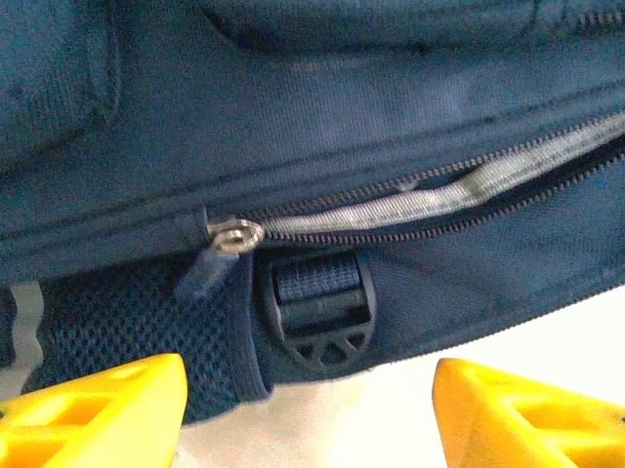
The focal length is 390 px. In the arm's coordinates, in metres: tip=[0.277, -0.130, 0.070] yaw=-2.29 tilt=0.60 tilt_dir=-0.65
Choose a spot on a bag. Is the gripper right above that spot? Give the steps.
Bag: at (322, 146)
Spot straight below the gripper: (312, 363)
Offset right in the picture: about 0.003 m
Offset up in the picture: about 0.052 m
Picture right, in the arm's axes = (cos(yaw), sin(yaw)) = (cos(-2.29), sin(-2.29)) = (-0.659, -0.752)
Picture up, in the arm's axes = (-sin(yaw), cos(yaw)) = (0.752, -0.659)
Move = offset right * picture right + offset up * picture up = 0.003 * (-0.659, -0.752) + 0.052 * (0.752, -0.659) = (0.037, -0.037) m
New position = tip + move = (0.277, -0.130) + (0.037, -0.037) = (0.314, -0.167) m
Length of the move = sqrt(0.037^2 + (-0.037)^2) = 0.052 m
Lined up (within 0.02 m)? 0.052 >= 0.02, so no
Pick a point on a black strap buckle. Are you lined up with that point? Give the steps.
Black strap buckle: at (320, 312)
Spot straight below the gripper: (312, 363)
Offset right in the picture: about 0.002 m
Offset up in the picture: about 0.014 m
Picture right, in the arm's axes = (cos(yaw), sin(yaw)) = (cos(-2.29), sin(-2.29)) = (-0.659, -0.752)
Picture up, in the arm's axes = (-sin(yaw), cos(yaw)) = (0.752, -0.659)
Move = offset right * picture right + offset up * picture up = 0.002 * (-0.659, -0.752) + 0.014 * (0.752, -0.659) = (0.009, -0.011) m
New position = tip + move = (0.277, -0.130) + (0.009, -0.011) = (0.286, -0.141) m
Length of the move = sqrt(0.009^2 + (-0.011)^2) = 0.014 m
Lined up (within 0.02 m)? 0.014 < 0.02, so yes
